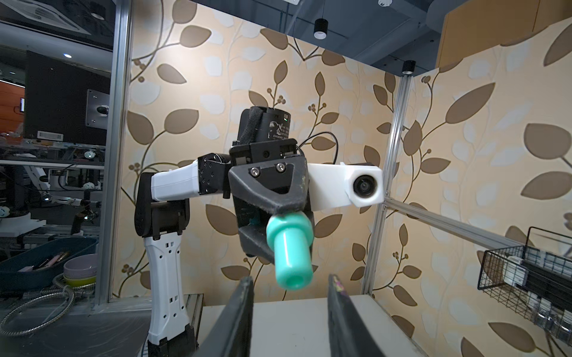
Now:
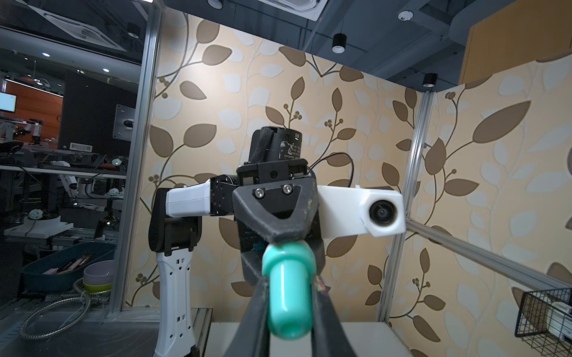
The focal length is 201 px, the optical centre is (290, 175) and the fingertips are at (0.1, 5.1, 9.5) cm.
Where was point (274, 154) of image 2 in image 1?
[263, 134]
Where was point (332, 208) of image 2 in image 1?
[320, 184]
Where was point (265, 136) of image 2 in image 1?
[255, 116]
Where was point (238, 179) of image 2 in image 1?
[229, 158]
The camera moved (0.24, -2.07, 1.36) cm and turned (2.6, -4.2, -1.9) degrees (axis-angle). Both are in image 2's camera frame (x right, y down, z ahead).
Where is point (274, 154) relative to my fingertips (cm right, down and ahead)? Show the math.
In image 1: (263, 134)
Lens distortion: small, but non-square pixels can throw off triangulation
Depth ≈ 25.5 cm
Right of the camera ≈ -2.1 cm
Down from the camera ≈ -2.4 cm
From the fingertips = (right, down, depth) − fingertips = (-2.1, -2.4, 25.5) − (0.1, 5.1, 9.5) = (-2.2, -7.5, 16.0) cm
If I closed now, would that point be between the fingertips? no
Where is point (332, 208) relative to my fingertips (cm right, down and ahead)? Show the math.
In image 1: (320, 184)
Lens distortion: small, but non-square pixels can throw off triangulation
Depth ≈ 19.6 cm
Right of the camera = (x − centre x) × depth ÷ focal length = (332 − 290) × 19.6 ÷ 201 = 4.1 cm
Down from the camera = (y − centre y) × depth ÷ focal length = (208 − 175) × 19.6 ÷ 201 = 3.2 cm
From the fingertips = (right, down, depth) − fingertips = (4.1, 3.2, 19.6) − (0.1, 5.1, 9.5) = (4.0, -1.9, 10.1) cm
If I closed now, would that point be between the fingertips? no
